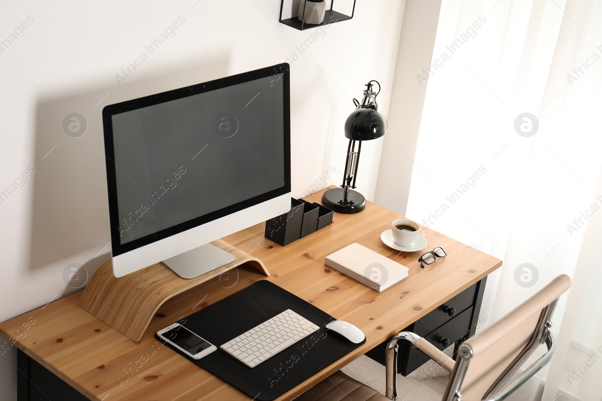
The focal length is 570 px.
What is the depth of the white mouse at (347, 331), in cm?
153.0
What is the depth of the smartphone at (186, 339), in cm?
146.9
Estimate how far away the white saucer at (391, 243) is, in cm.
201.2
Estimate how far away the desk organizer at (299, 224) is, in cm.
197.4
